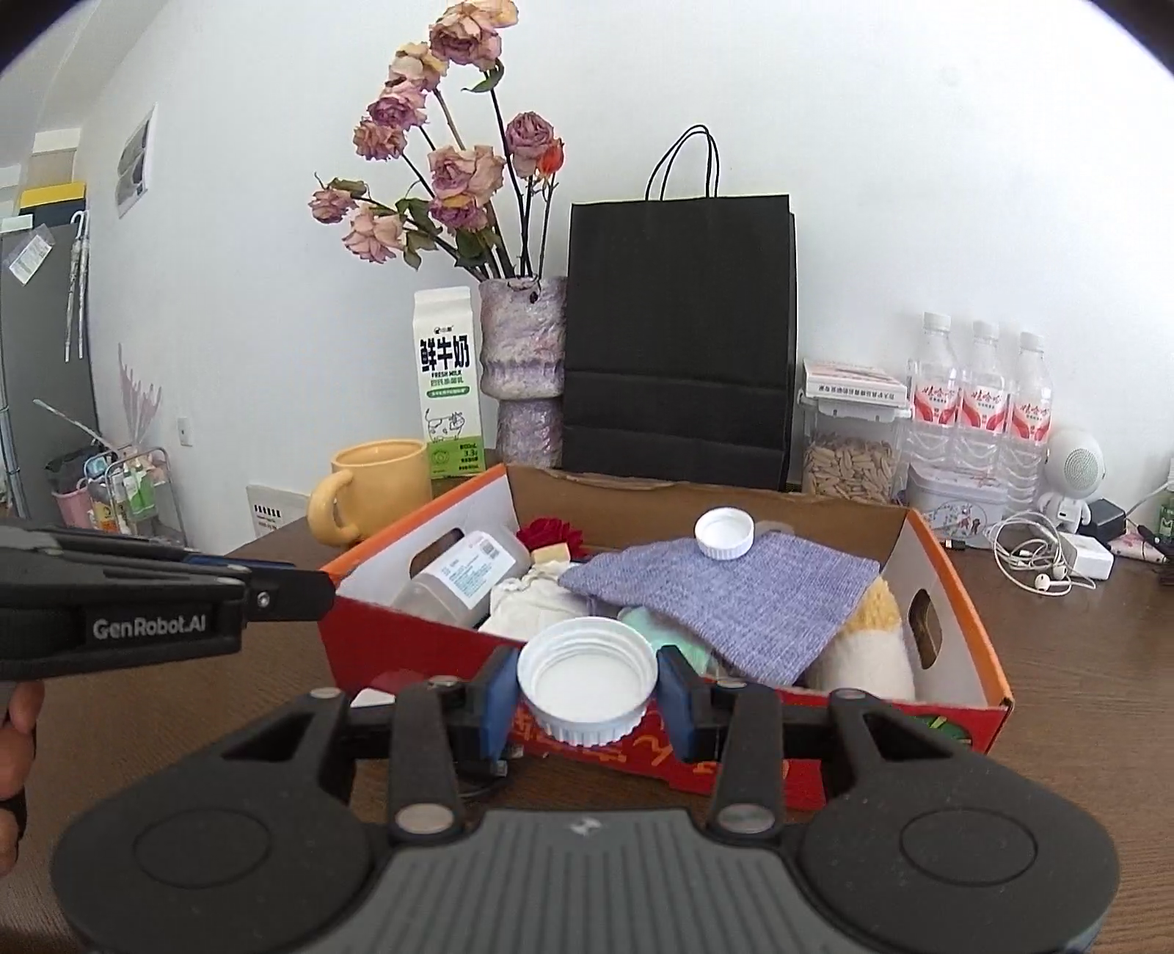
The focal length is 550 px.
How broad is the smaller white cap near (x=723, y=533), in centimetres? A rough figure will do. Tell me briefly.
The smaller white cap near (x=723, y=533) measures 3 centimetres across.
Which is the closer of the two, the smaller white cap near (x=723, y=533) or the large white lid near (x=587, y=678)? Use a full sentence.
Looking at the smaller white cap near (x=723, y=533) and the large white lid near (x=587, y=678), what sits nearer the lens is the large white lid.
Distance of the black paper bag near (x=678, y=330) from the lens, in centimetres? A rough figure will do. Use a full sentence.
The range from the camera to the black paper bag near (x=678, y=330) is 54 centimetres.
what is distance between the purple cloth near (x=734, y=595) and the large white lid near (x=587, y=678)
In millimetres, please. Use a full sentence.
The Euclidean distance from the purple cloth near (x=734, y=595) to the large white lid near (x=587, y=678) measures 120 millimetres.
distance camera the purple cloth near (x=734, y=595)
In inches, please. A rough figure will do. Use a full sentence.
The z-distance from the camera to the purple cloth near (x=734, y=595) is 9 inches.
